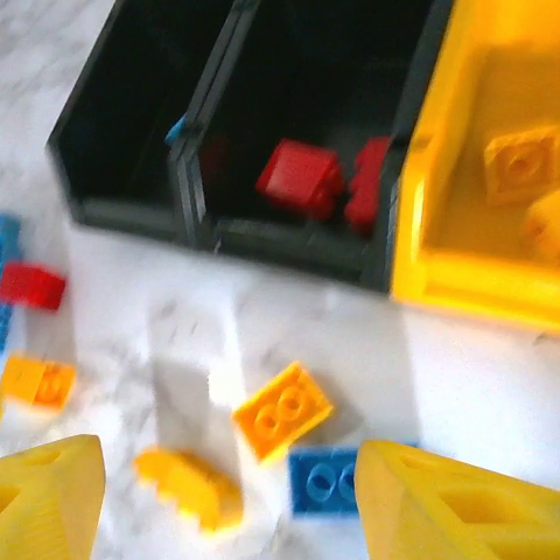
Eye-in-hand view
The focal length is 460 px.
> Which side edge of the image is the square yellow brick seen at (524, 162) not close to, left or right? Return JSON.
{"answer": "left"}
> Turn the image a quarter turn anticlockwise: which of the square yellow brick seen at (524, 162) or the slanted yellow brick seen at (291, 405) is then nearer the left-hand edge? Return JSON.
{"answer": "the square yellow brick"}
